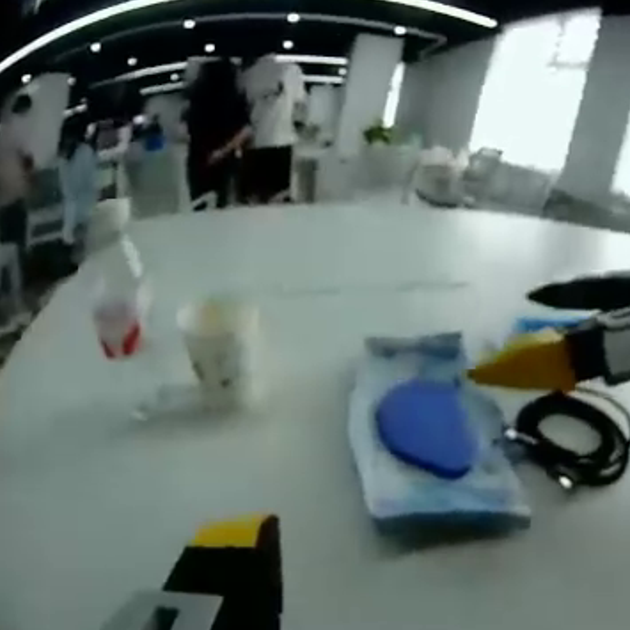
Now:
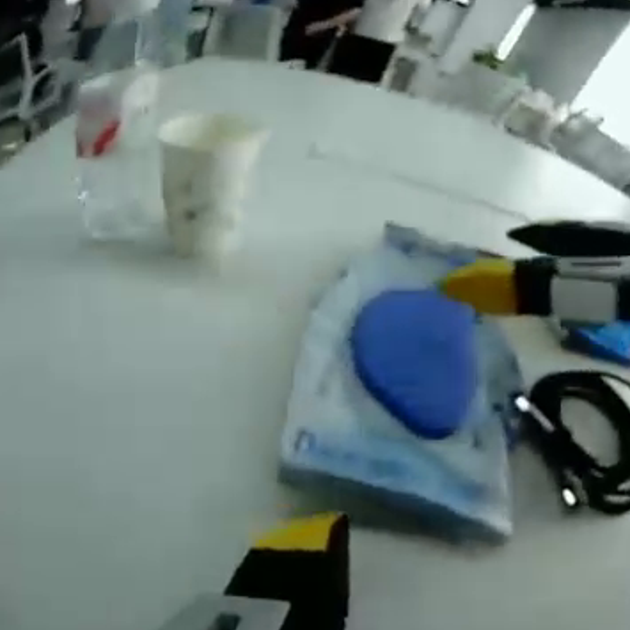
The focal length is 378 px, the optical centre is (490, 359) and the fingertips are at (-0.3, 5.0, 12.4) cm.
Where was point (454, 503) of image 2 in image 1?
[488, 507]
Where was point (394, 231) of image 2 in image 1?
[375, 343]
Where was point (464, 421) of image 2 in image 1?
[475, 458]
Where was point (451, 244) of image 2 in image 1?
[417, 336]
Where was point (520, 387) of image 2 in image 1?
[506, 422]
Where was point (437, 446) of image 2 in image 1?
[463, 480]
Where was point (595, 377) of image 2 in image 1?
[559, 395]
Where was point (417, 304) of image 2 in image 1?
[413, 390]
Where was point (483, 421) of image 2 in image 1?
[489, 454]
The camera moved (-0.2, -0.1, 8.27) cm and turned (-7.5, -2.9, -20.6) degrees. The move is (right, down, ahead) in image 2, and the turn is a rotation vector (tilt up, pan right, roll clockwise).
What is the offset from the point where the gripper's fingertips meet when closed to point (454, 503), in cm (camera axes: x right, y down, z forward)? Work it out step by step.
In image 1: (488, 507)
Lens distortion: small
With the camera's turn undone = (488, 507) rotated by (7.5, 2.9, 20.6) degrees = (465, 447)
Disparity in y = 447 - 503 = -56 px
Pixels from centre = 447 - 359 = 88 px
Depth = (focal length · move down - pixels from centre · move ahead) / disparity = (378 · (-0.1) - 88 · 8.27) / (-56) = (-37.8 - 727.76) / (-56) = -765.56 / (-56) = 13.7 cm
Right of the camera ≈ -1.4 cm
Down from the camera ≈ 5.5 cm
From the fingertips = (right, down, depth) - fingertips = (-1.4, 5.5, 13.7) - (-0.3, 5.0, 12.4) = (-1.1, 0.5, 1.3) cm
Between the fingers? maybe
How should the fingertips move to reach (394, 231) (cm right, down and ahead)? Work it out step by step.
In image 1: (375, 343)
Lens distortion: too large to triangulate
Estimated depth ≈ 26.3 cm
Right of the camera ≈ -7.1 cm
Down from the camera ≈ -9.5 cm
From the fingertips = (right, down, depth) - fingertips = (-7.1, -9.5, 26.3) - (-0.3, 5.0, 12.4) = (-6.8, -14.5, 13.9) cm
Between the fingers? no
